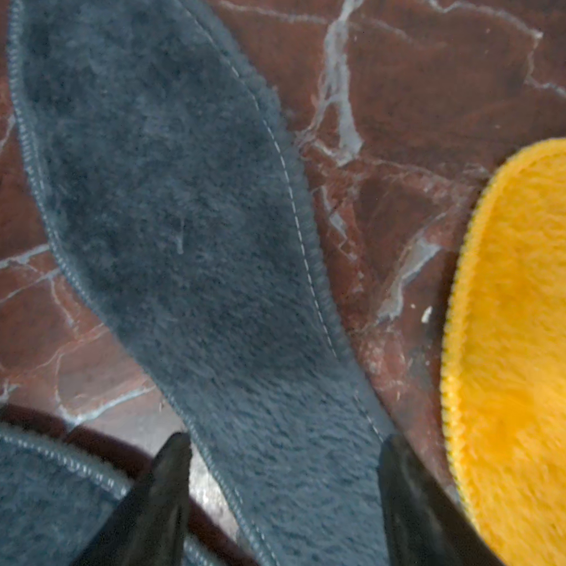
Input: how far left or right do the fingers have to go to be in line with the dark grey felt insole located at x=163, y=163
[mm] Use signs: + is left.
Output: 38
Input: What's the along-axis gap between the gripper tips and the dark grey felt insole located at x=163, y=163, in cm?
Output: 5.2
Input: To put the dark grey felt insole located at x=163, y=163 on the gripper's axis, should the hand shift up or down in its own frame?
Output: up
